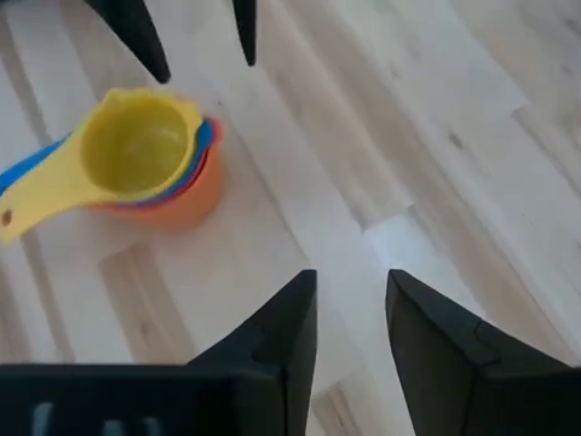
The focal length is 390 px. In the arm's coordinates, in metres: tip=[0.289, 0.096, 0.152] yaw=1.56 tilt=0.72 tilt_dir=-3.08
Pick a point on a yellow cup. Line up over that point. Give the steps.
Yellow cup: pixel (141, 144)
Spot straight below the gripper: (349, 334)
Gap right in the image ≈ -0.139 m
Gap up in the image ≈ 0.121 m
Image right, in the arm's axes = (cos(yaw), sin(yaw)) = (cos(1.56), sin(1.56)) = (0.011, 1.000)
Image up, in the arm's axes = (-sin(yaw), cos(yaw)) = (-1.000, 0.011)
Move = gap right * image right + gap up * image up = -0.139 * (0.011, 1.000) + 0.121 * (-1.000, 0.011) = (-0.123, -0.138) m
New position = tip + move = (0.289, 0.096) + (-0.123, -0.138) = (0.166, -0.042) m
Distance to move = sqrt((-0.123)^2 + (-0.138)^2) = 0.185 m
Lined up to begin with (within 0.02 m)? 0.185 >= 0.02, so no
